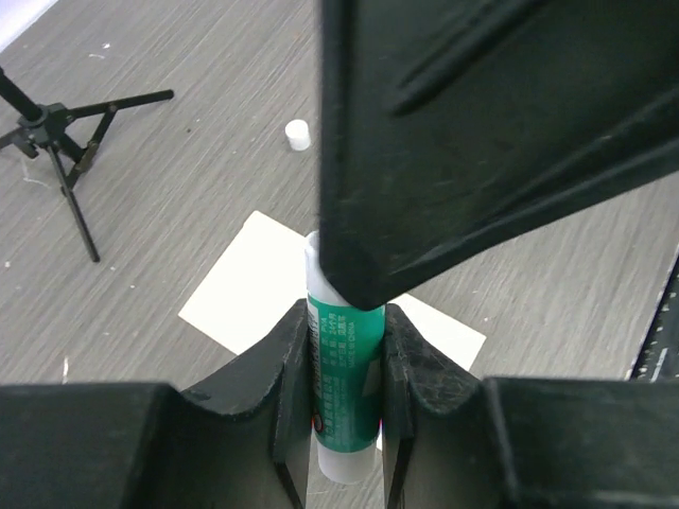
Q: The point at 508,228 or the point at 13,177, farther from camera?
A: The point at 13,177
Q: From the camera's point of view, is the point at 159,79 or the point at 677,344 farther away?
A: The point at 159,79
Q: Depth check: is the point at 327,288 in front of the point at 244,83 from the camera's point of view? Reply YES or NO.
A: YES
Q: For this image, determine the depth of the point at 100,161. Use centimetres.
A: 44.9 centimetres
